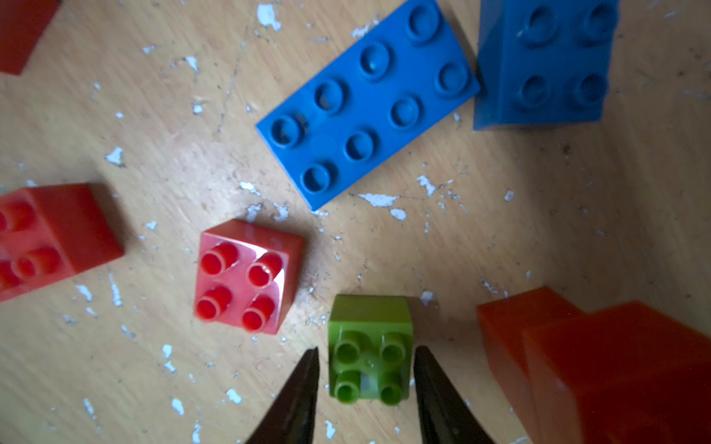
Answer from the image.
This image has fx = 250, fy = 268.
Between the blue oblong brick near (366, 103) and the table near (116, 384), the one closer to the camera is the blue oblong brick.
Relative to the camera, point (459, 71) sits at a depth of 7.1 centimeters.
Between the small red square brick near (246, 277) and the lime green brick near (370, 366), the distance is 5.3 centimeters.
